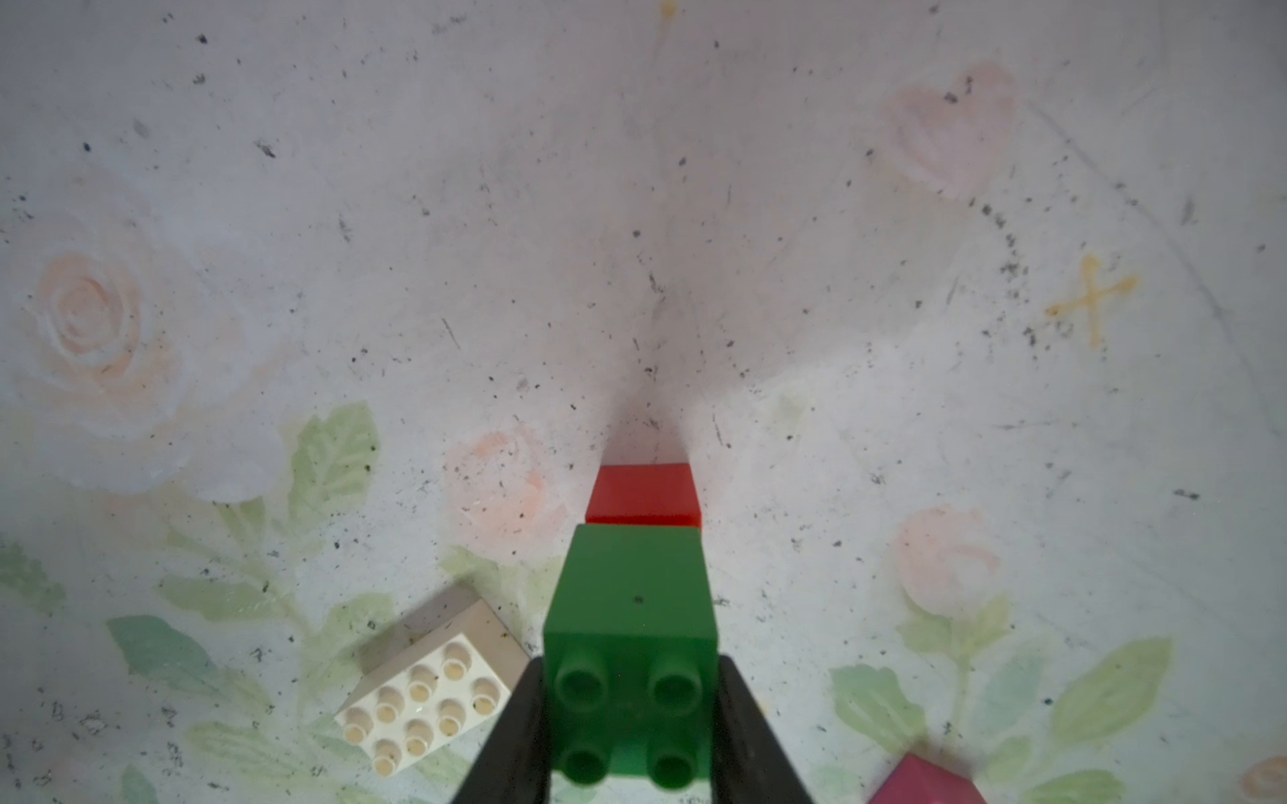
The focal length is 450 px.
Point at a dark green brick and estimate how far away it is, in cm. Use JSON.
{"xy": [632, 643], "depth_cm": 8.0}
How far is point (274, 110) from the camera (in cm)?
13.7
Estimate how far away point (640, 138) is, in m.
0.134
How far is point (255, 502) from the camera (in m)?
0.168
